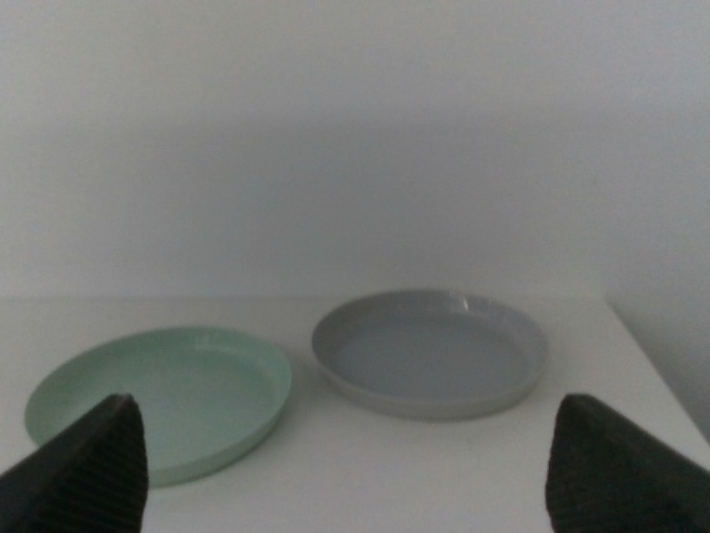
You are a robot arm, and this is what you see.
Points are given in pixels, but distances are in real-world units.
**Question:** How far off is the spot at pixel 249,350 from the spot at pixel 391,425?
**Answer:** 14.0 centimeters

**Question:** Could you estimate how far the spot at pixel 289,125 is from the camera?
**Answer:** 59.7 centimeters

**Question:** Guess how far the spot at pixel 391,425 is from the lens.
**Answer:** 46.7 centimeters

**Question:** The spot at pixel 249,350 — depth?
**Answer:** 54.1 centimeters

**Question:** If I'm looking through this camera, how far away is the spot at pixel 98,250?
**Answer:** 65.0 centimeters

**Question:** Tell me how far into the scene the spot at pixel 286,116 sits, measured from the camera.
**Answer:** 59.4 centimeters

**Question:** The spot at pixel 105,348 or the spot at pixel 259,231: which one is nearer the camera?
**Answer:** the spot at pixel 105,348

